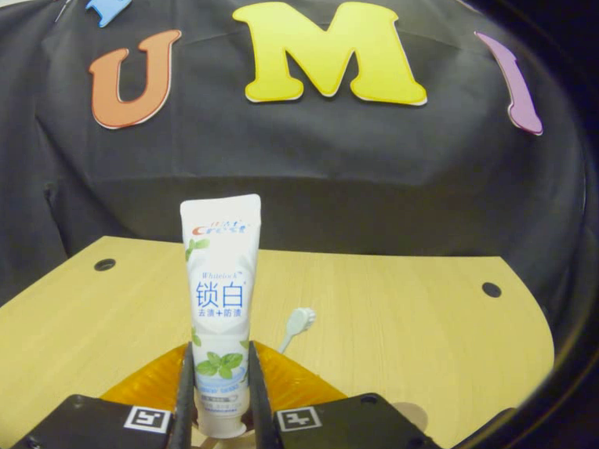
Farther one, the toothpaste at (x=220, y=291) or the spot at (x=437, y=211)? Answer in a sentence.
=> Given the toothpaste at (x=220, y=291) and the spot at (x=437, y=211), the farther one from the lens is the spot at (x=437, y=211).
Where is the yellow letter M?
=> On the black cloth
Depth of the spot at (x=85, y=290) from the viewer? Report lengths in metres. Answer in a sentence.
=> From the viewpoint of this photo, the spot at (x=85, y=290) is 0.373 m away.
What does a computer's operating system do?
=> It manages the computer's hardware and lets other programs run on it.
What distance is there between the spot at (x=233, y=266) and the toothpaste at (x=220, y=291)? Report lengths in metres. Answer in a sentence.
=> The toothpaste at (x=220, y=291) lies at a distance from the spot at (x=233, y=266) of about 0.014 m.
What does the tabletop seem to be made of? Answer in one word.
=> Wood
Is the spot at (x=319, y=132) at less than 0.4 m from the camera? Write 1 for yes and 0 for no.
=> 0
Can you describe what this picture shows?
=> A gripper holds a white tube of Crest toothpaste over a light wooden table, with a toothbrush behind it and colorful letters on a black cloth backdrop.
